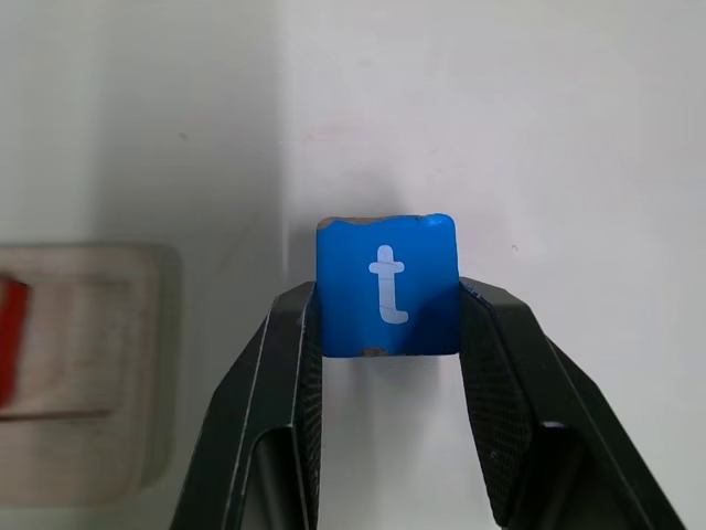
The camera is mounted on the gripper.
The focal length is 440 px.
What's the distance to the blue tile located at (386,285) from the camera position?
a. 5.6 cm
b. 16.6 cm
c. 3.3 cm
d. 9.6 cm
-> d
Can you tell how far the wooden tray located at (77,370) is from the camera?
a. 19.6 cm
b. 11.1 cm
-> b
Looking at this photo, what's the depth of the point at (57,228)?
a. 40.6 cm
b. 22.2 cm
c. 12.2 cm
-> c
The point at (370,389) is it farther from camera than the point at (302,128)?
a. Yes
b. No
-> b
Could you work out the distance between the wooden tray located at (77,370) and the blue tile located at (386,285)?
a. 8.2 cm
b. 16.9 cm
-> a
